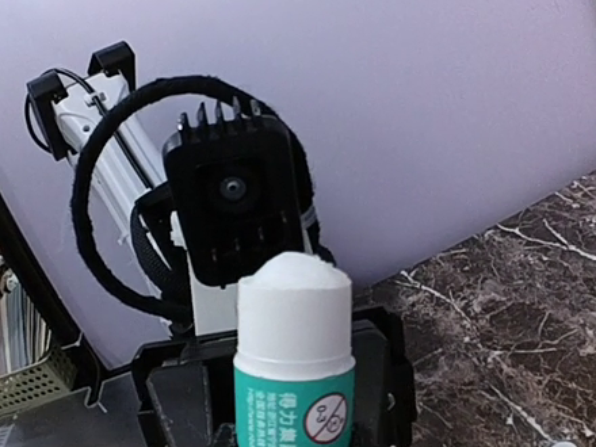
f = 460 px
- Give me the direct distance from the surface at (x=22, y=15) to the surface at (x=434, y=15). Answer in metres. No need to be exact.
- ~0.56 metres
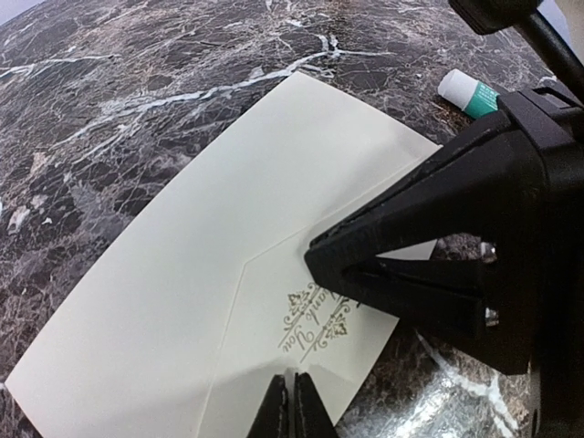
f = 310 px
- Give me the direct distance from the surface at (x=516, y=97) to the surface at (x=154, y=414). Answer in metres. No need to be exact.
- ~0.16 metres
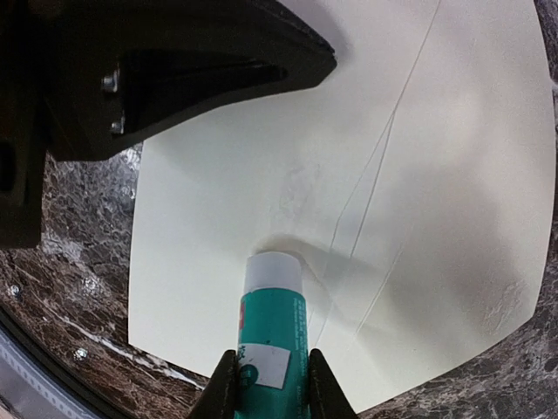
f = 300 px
- Give me the direct distance from the surface at (x=382, y=41) to the surface at (x=357, y=132). Answer in metres. No need to be exact.
- ~0.03 metres
